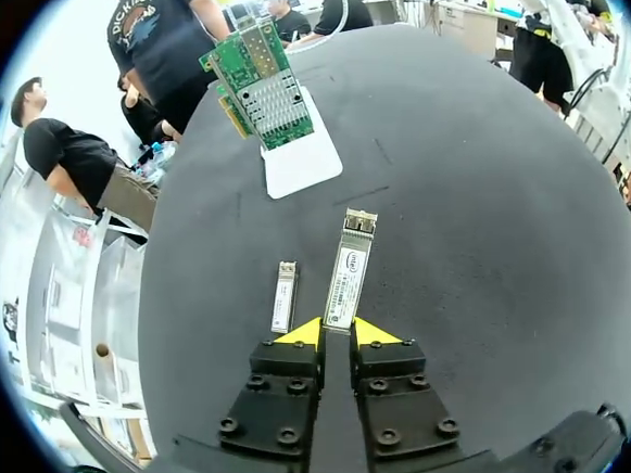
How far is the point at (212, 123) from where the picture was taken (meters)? 0.392 m.
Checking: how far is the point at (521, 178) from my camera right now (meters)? 0.151 m.
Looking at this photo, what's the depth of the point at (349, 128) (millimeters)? 247 mm.
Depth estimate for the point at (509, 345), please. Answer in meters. 0.103 m.
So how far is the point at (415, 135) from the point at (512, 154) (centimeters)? 11.4 cm.
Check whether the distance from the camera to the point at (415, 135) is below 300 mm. Yes.
